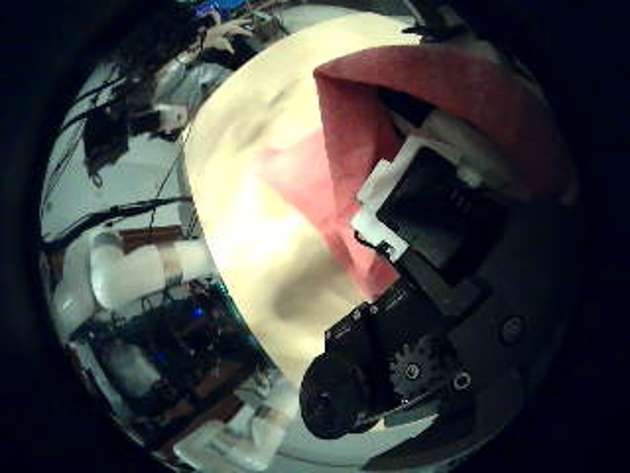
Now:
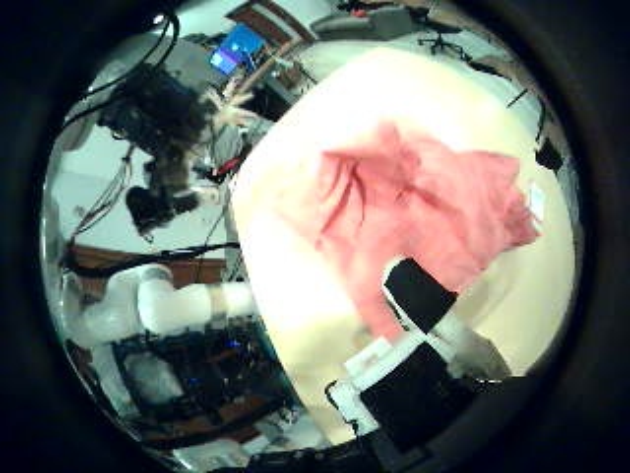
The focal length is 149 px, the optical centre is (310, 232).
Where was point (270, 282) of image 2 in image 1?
[228, 234]
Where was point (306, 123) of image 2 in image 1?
[277, 64]
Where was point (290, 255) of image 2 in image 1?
[249, 200]
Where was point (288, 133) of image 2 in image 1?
[255, 74]
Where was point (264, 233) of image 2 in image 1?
[220, 179]
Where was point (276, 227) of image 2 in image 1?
[233, 171]
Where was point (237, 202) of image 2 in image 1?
[190, 150]
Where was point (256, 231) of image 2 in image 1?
[211, 179]
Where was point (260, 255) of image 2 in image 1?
[216, 205]
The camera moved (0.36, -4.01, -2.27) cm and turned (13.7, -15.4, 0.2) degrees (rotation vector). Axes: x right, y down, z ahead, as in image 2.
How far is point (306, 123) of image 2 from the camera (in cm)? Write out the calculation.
In image 1: (277, 64)
Lens distortion: too large to triangulate
Depth ≈ 33.2 cm
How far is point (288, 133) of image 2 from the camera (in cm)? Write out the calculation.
In image 1: (255, 74)
Lens distortion: too large to triangulate
Depth ≈ 36.6 cm
